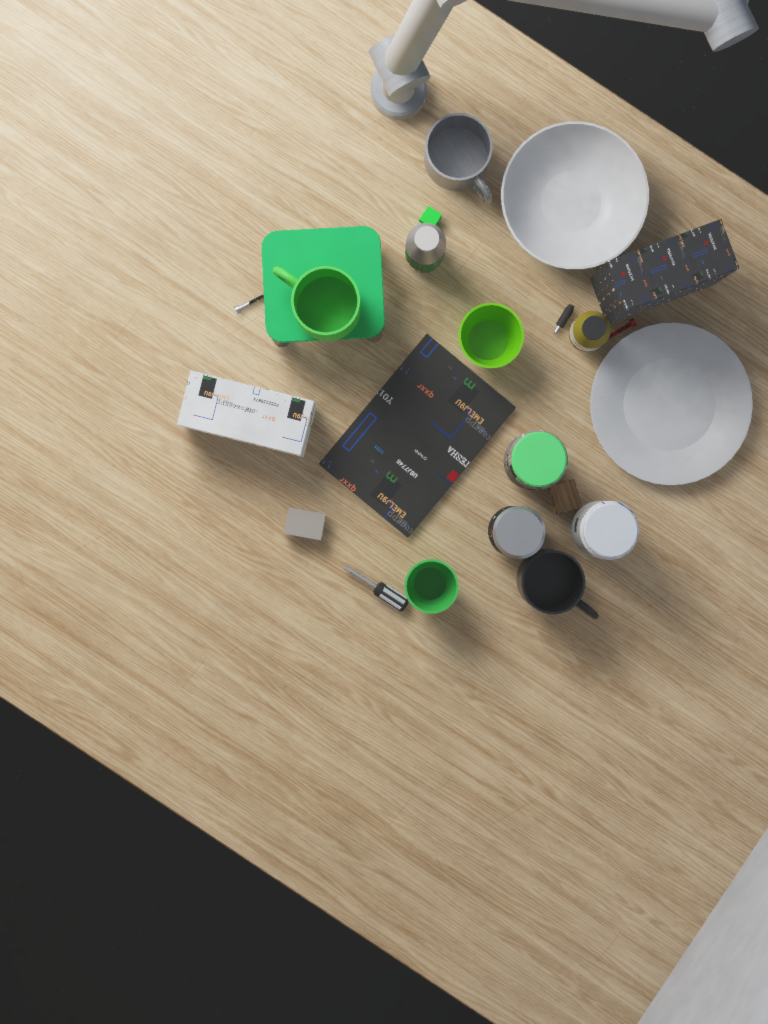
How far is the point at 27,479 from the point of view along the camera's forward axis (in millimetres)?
2640

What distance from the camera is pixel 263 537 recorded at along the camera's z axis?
264.0cm

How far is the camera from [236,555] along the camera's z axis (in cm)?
264.0

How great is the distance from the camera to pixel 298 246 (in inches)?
99.59

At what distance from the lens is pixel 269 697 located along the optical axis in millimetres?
2641

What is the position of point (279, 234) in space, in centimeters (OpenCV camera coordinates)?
(-13.1, -34.7, 253.0)

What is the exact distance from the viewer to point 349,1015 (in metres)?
3.44

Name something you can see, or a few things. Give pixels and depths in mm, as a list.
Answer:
- book (417,435): 2629 mm
- plate (671,403): 2635 mm

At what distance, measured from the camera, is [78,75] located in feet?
8.65

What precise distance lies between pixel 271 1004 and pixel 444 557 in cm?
115.2

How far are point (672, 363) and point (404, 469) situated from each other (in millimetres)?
376

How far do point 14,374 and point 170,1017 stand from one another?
1.32 meters

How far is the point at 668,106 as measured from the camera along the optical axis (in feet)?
11.27

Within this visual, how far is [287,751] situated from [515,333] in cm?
61.9

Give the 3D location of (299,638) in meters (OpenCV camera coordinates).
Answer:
(-0.110, 0.165, 2.641)
